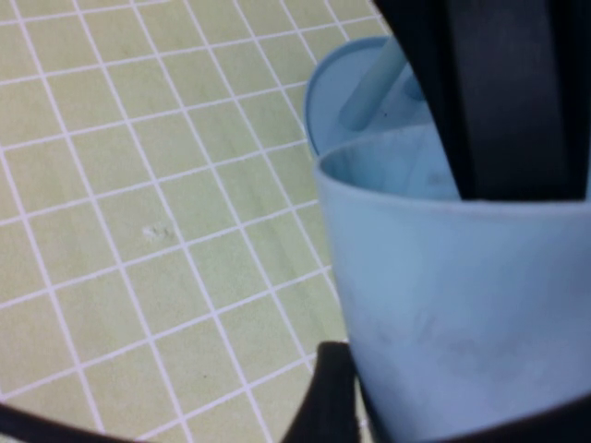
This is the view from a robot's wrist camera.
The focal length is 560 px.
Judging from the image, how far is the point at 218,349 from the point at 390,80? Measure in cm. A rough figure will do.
22 cm or so.

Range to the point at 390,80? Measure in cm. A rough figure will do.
39 cm.

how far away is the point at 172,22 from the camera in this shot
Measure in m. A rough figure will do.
The camera is 0.44 m from the point at 172,22.

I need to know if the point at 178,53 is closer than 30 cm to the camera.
no

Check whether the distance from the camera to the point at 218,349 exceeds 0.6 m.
no

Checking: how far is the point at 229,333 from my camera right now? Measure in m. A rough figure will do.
The camera is 0.34 m from the point at 229,333.

